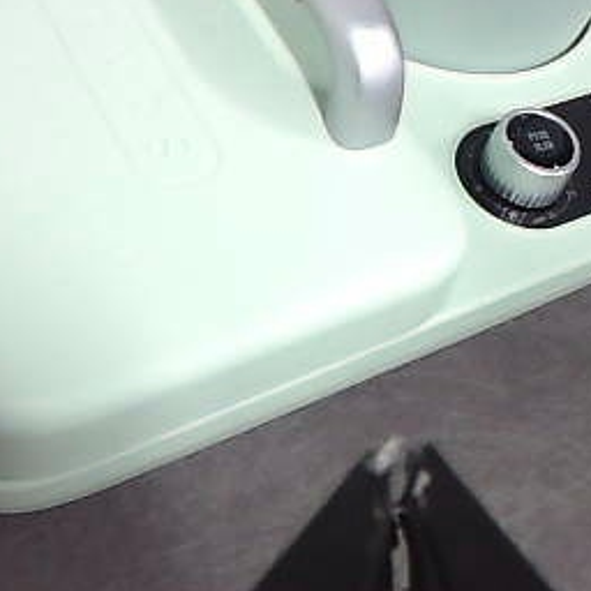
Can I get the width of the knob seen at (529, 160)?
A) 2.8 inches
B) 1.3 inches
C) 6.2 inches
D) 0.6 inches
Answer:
B
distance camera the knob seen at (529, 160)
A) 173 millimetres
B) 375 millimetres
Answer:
B
